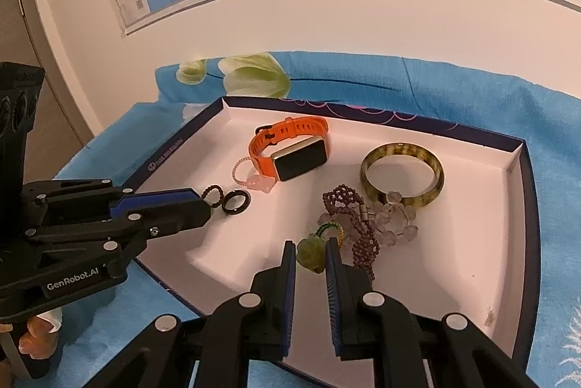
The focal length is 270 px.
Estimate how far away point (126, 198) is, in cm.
13.7
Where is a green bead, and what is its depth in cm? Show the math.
Pixel: (310, 250)
Opposite edges: (310, 236), (310, 270)
Apparent size = 270 − 236 = 34 px
True size ≈ 1.7 cm
Distance = focal length × true size ÷ apparent size = 270 × 1.7 ÷ 34 = 13.5 cm
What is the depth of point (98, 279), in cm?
8.6
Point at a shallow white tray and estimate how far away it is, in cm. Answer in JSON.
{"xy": [465, 262], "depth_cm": 13.5}
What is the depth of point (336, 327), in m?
0.072
